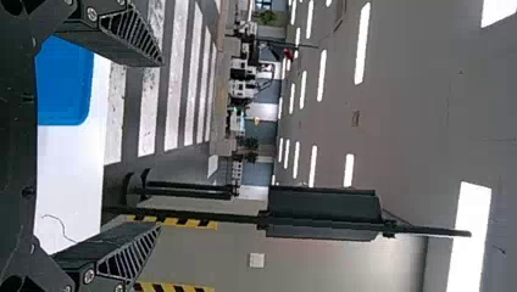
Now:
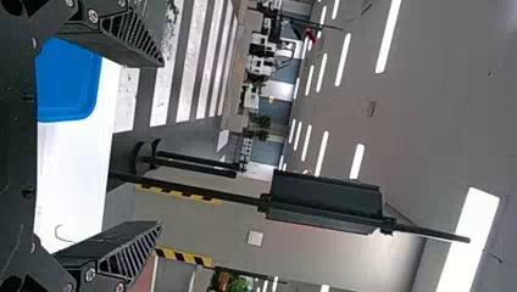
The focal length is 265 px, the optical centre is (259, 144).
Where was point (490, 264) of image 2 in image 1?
[494, 256]
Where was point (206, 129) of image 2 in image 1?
[195, 155]
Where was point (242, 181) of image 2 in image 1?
[237, 203]
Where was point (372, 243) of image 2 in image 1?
[375, 251]
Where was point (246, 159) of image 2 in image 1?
[238, 183]
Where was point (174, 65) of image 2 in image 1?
[158, 94]
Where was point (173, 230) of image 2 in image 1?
[171, 262]
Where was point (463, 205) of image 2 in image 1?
[458, 200]
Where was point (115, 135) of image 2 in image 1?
[105, 167]
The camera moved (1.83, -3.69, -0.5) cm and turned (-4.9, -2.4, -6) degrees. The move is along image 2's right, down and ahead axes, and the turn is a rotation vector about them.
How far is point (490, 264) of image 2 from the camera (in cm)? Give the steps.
Match in image 1: (494, 256)
Lens distortion: small
Without the rotation = (494, 256) rotated by (4.9, 2.4, 6) degrees = (493, 258)
Disparity in y = 258 − 264 = -6 px, too small to triangulate
Depth by eye ≈ 170.5 cm
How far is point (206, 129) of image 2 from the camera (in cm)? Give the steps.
Match in image 1: (195, 155)
Lens distortion: small
Without the rotation = (195, 155) rotated by (4.9, 2.4, 6) degrees = (207, 126)
Disparity in y = 126 − 129 = -3 px, too small to triangulate
Depth by eye ≈ 472.6 cm
